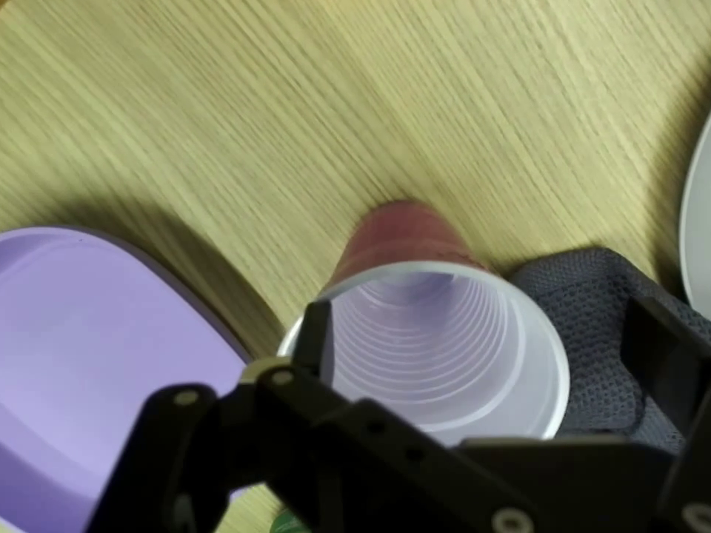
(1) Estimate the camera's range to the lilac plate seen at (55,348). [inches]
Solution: Roughly 12.2 inches.
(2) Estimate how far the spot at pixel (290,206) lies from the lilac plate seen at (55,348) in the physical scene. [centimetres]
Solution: I get 15.8 centimetres.
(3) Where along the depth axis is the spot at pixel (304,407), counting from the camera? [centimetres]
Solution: The depth is 10.6 centimetres.
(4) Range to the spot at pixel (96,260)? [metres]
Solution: Close to 0.287 metres.
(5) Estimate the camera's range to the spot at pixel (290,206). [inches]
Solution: 11.0 inches or so.
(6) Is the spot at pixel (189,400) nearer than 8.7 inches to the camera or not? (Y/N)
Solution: Y
